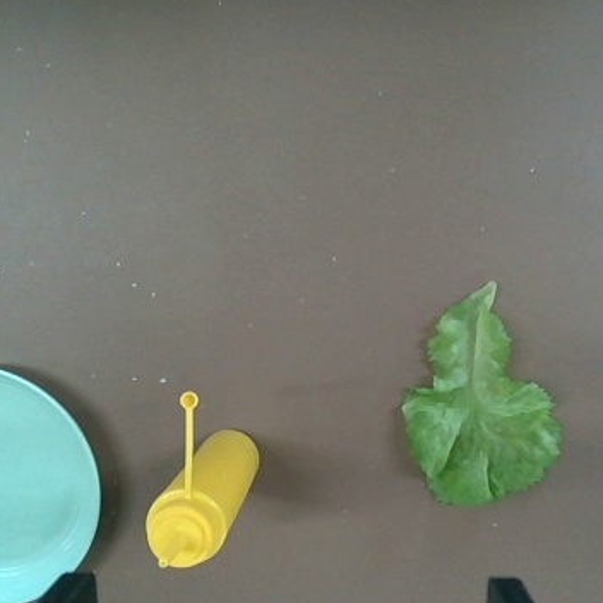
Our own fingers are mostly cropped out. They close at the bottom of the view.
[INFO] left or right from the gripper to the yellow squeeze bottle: Left.
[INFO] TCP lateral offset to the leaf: Right 123 mm.
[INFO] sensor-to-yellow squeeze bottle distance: 375 mm.
